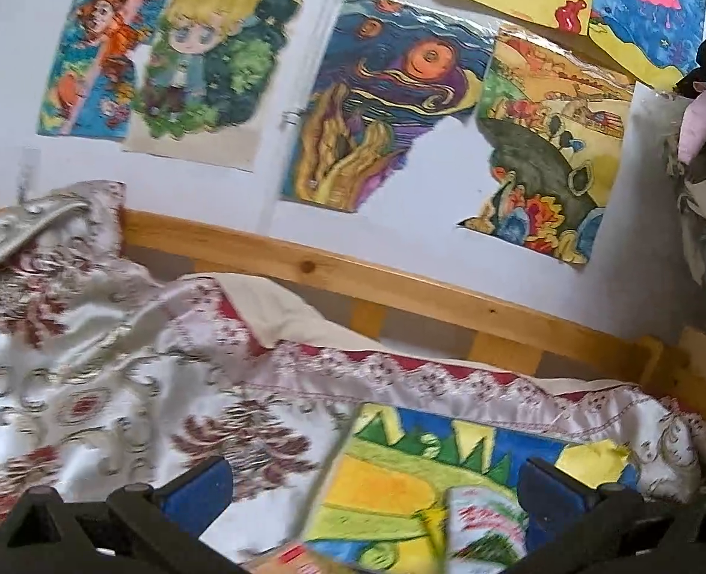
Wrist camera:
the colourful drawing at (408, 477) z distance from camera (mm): 468
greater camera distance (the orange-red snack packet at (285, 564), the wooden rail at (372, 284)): wooden rail
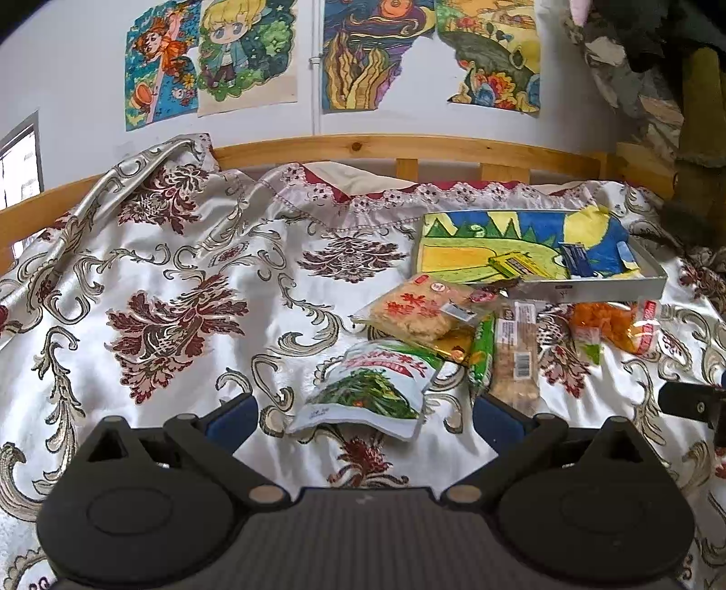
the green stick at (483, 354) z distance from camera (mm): 259
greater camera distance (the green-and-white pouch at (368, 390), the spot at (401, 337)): spot at (401, 337)
